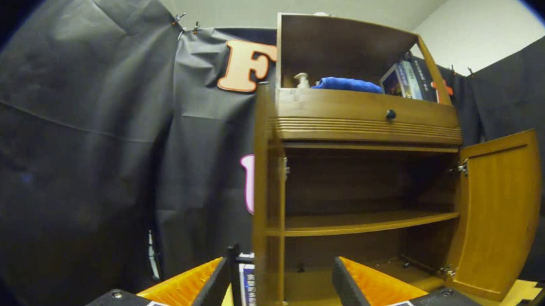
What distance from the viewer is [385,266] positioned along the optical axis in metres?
0.673

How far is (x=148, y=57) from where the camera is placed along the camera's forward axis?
22.98 inches

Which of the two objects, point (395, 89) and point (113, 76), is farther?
point (395, 89)

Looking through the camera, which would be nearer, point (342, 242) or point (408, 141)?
point (408, 141)

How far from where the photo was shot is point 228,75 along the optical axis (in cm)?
87.2

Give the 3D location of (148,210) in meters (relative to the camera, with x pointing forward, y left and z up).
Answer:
(0.557, 0.389, -0.195)

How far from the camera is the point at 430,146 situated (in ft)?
1.487

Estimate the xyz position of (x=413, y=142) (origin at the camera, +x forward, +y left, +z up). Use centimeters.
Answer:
(44.6, -35.2, 3.7)

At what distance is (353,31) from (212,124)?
0.702 m

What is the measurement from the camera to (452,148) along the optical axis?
1.471 ft

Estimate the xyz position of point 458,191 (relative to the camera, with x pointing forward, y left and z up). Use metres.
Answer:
(0.439, -0.555, -0.120)

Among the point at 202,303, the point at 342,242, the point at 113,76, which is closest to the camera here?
the point at 202,303

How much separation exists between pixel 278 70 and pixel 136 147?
1.530 ft

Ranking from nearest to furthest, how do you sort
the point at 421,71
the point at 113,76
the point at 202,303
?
the point at 202,303 → the point at 113,76 → the point at 421,71

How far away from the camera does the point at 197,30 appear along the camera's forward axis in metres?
0.898

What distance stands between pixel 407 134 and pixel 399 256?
67.6 centimetres

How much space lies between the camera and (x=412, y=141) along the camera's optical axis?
0.445 metres

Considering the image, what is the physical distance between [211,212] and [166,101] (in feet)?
1.576

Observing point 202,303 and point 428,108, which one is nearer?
point 202,303

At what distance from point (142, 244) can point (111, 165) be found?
29.5 centimetres

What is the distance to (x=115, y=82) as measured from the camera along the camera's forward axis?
0.447m

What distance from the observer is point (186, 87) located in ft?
2.504

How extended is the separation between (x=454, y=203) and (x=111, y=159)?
987mm
